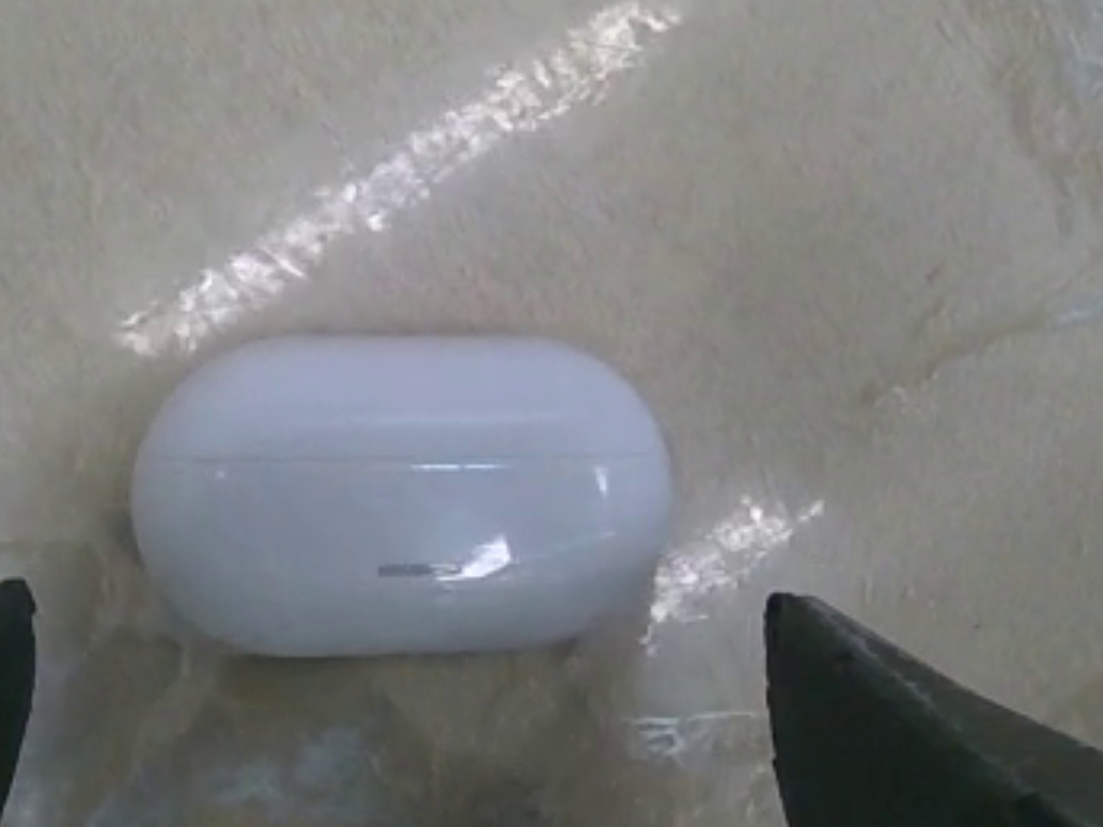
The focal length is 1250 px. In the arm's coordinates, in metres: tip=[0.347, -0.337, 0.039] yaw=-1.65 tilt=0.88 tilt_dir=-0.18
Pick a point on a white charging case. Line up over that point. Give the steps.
White charging case: at (347, 495)
Where the gripper would land: (393, 615)
Offset right in the image ≈ -0.005 m
Offset up in the image ≈ 0.015 m
Image right, in the arm's axes = (cos(yaw), sin(yaw)) = (cos(-1.65), sin(-1.65)) = (-0.079, -0.997)
Image up, in the arm's axes = (-sin(yaw), cos(yaw)) = (0.997, -0.079)
Move = offset right × image right + offset up × image up = -0.005 × (-0.079, -0.997) + 0.015 × (0.997, -0.079) = (0.015, 0.004) m
New position = tip + move = (0.347, -0.337) + (0.015, 0.004) = (0.362, -0.333) m
Length of the move = √(0.015² + 0.004²) = 0.016 m
Already lined up (within 0.02 m)? 0.016 < 0.02, so yes
